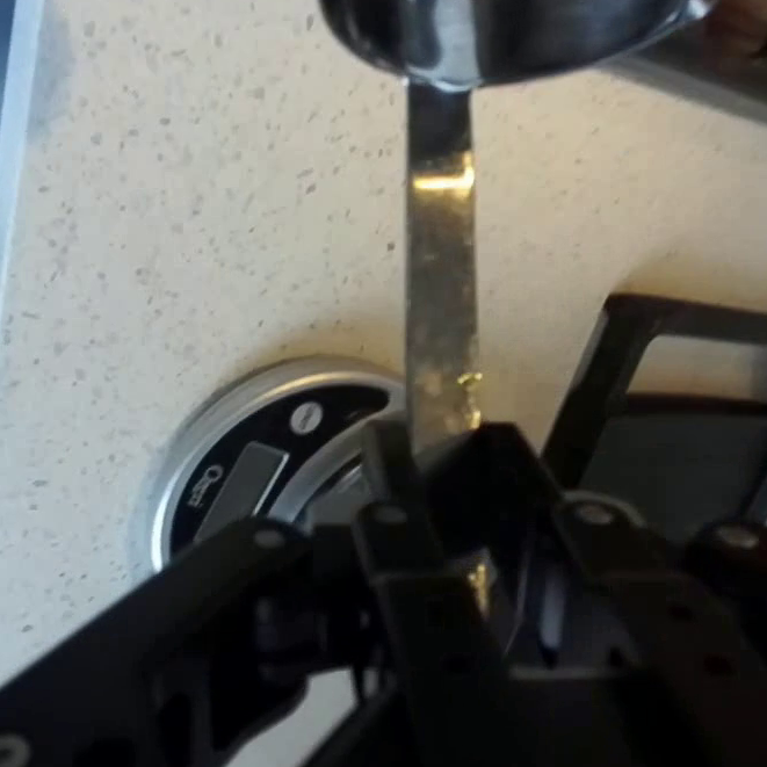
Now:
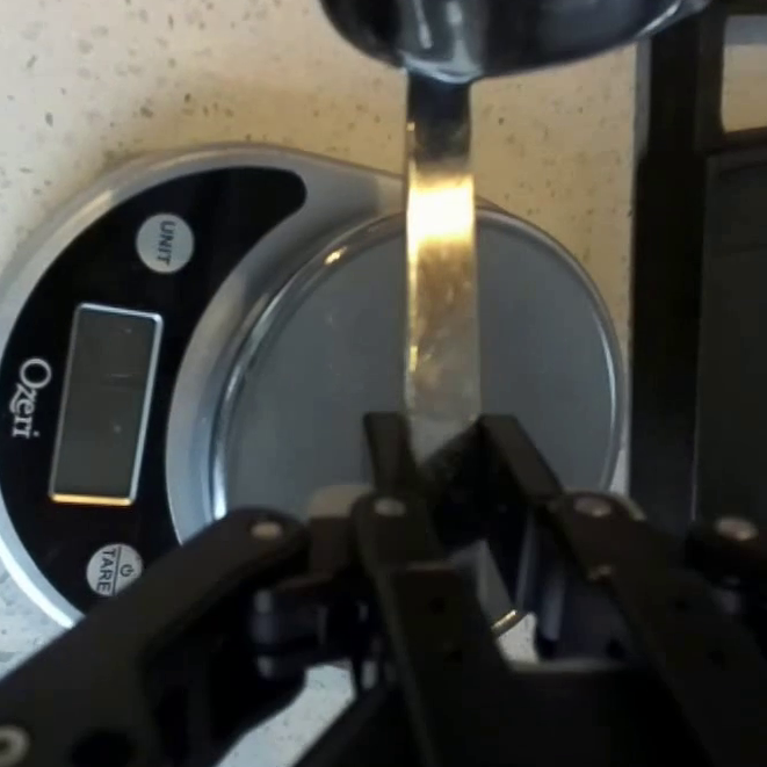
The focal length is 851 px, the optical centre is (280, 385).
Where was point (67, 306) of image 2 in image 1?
[243, 442]
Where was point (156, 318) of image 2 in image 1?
[285, 455]
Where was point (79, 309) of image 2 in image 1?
[249, 444]
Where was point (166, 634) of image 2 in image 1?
on the gripper
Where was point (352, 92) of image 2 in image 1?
hidden
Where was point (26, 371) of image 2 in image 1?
[208, 472]
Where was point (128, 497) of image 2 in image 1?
hidden
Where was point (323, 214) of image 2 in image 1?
[392, 416]
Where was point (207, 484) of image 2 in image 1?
hidden
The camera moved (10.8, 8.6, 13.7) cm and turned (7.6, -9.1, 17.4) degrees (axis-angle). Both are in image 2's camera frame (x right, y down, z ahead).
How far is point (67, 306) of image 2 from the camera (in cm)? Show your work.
Same point in image 1: (243, 442)
Lens distortion: small
With the camera's turn undone = (243, 442) rotated by (-7.6, 9.1, -17.4) degrees = (414, 544)
Disparity in x = 414 - 67 = 347 px
Pixels from centre = 414 - 280 = 134 px
Depth = (focal length * move right - pixels from centre * move ahead) / disparity = (851 * 10.8 - 134 * 13.7) / 347 = (9190.8 - 1835.8) / 347 = 7355 / 347 = 21.2 cm
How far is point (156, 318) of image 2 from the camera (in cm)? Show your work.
Same point in image 1: (285, 455)
Lens distortion: small
With the camera's turn undone = (285, 455) rotated by (-7.6, 9.1, -17.4) degrees = (460, 545)
Disparity in x = 460 - 156 = 304 px
Pixels from centre = 460 - 280 = 180 px
Depth = (focal length * move right - pixels from centre * move ahead) / disparity = (851 * 10.8 - 180 * 13.7) / 304 = (9190.8 - 2466) / 304 = 6724.8 / 304 = 22.1 cm
